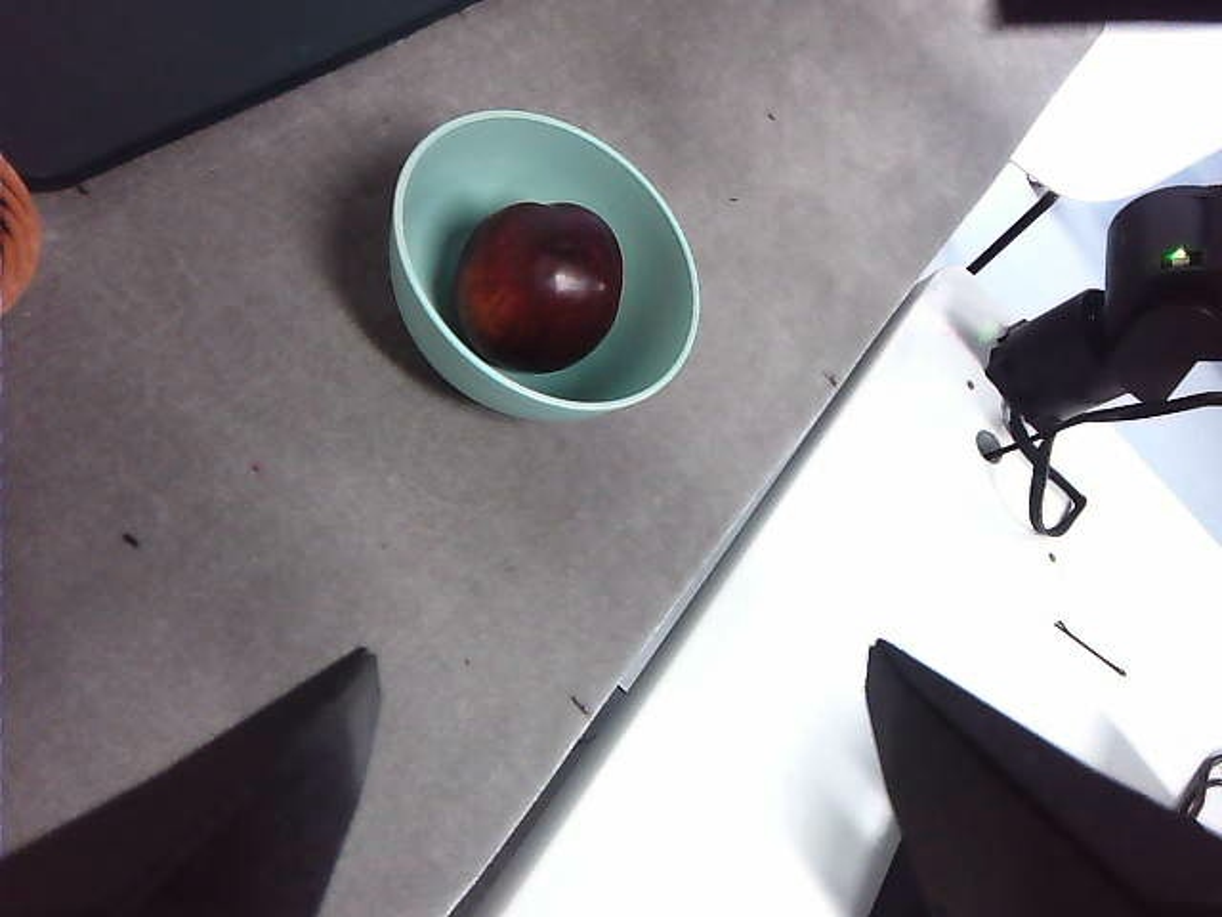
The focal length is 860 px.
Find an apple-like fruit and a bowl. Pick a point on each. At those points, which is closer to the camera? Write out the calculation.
Apple-like fruit: at (541, 266), depth ≈ 30.5 cm
Bowl: at (489, 161), depth ≈ 33.7 cm
Depths: 30.5 < 33.7
Answer: apple-like fruit
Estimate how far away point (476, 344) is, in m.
0.33
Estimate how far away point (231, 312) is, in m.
0.30
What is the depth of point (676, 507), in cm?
37.3
